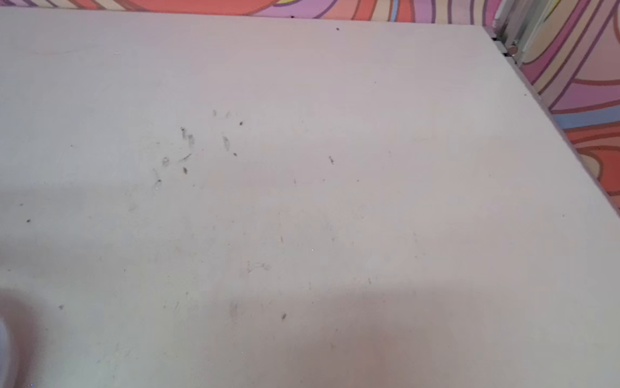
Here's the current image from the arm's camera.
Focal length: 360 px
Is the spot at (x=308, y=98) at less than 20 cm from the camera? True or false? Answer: False
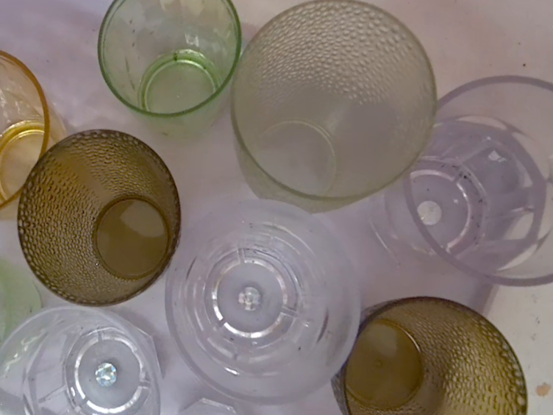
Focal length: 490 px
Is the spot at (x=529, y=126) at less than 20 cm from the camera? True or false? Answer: False
